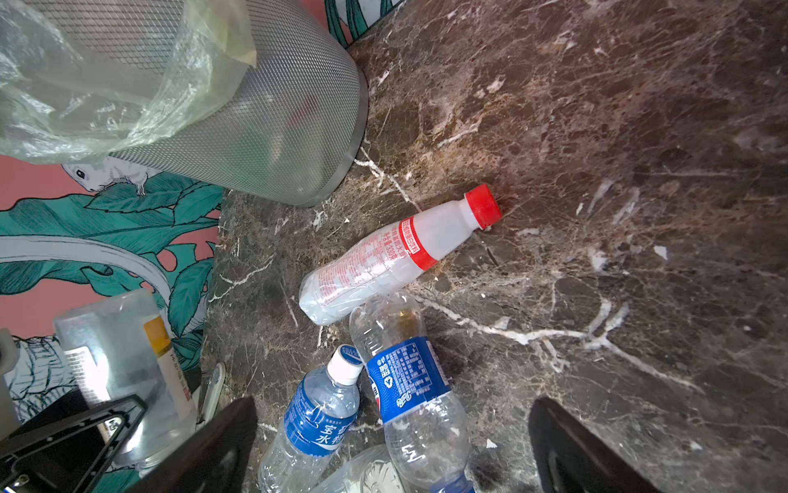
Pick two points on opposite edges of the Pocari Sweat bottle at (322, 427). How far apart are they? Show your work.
Real size ≈ 5.9 cm
Edges: (286, 409), (343, 437)
Size in the image = √((343 - 286)² + (437 - 409)²) = 64 px
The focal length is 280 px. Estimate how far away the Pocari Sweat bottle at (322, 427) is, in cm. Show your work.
Distance from the camera = focal length · real size / size in the image = 280 · 5.9 / 64 = 25.8 cm
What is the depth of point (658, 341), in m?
0.158
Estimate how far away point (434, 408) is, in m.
0.190
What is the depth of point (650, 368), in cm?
15.8
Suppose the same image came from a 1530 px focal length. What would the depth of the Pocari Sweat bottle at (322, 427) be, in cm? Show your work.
Distance from the camera = focal length · real size / size in the image = 1530 · 5.9 / 64 = 141.0 cm
